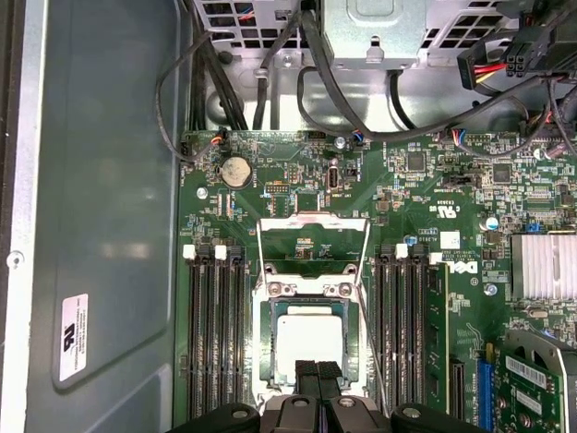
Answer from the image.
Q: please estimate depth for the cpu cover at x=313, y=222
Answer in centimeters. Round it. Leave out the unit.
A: 25
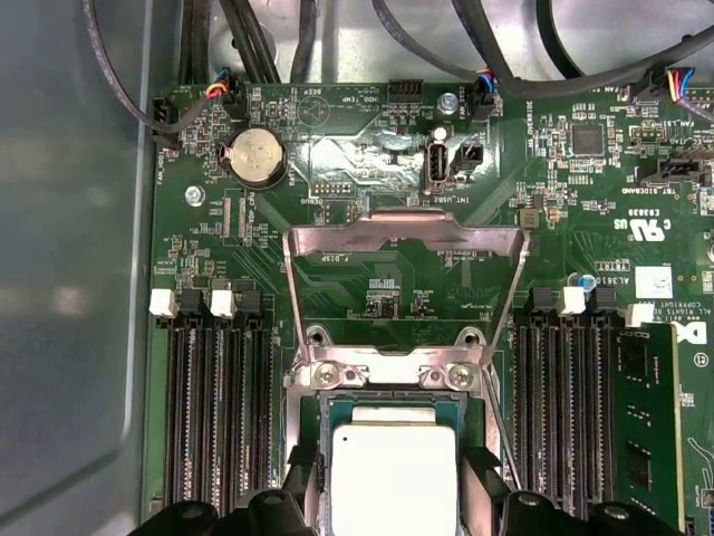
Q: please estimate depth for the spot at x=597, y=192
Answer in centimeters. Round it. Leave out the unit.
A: 16
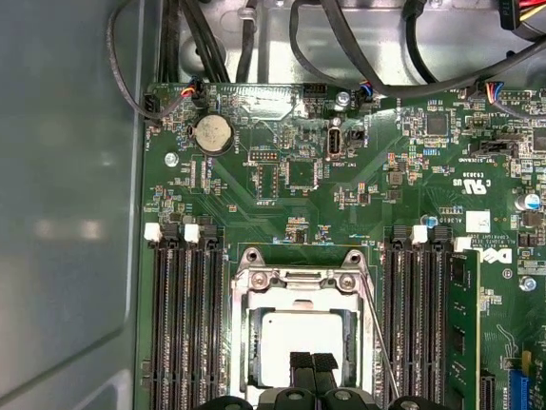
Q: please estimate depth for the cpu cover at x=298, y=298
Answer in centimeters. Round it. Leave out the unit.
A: 20
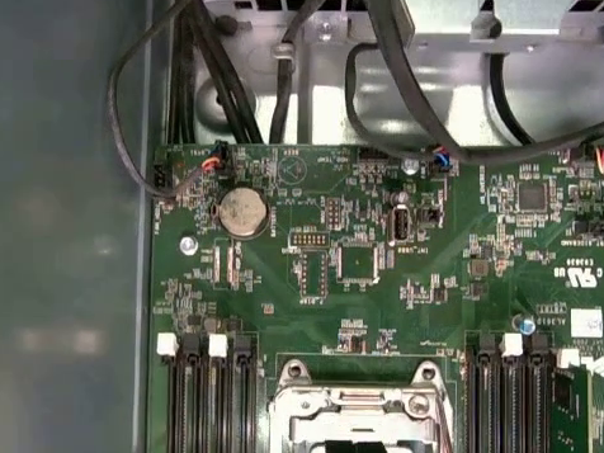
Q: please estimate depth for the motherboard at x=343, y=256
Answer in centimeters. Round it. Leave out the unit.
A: 21
